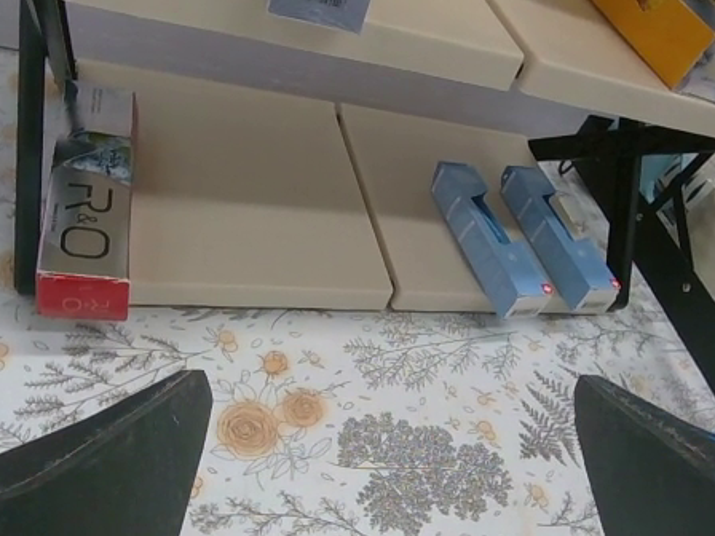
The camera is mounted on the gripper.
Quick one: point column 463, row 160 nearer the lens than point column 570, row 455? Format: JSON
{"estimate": false}
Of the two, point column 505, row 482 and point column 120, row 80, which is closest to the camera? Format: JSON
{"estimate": "point column 505, row 482"}
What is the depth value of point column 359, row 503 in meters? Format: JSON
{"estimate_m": 0.391}
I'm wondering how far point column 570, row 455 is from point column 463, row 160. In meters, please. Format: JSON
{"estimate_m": 0.316}
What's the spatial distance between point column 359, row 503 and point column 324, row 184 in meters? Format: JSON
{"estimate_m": 0.273}
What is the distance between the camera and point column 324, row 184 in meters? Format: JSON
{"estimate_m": 0.548}
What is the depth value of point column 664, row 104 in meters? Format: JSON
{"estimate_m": 0.393}
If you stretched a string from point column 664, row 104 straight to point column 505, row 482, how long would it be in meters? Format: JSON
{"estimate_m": 0.277}
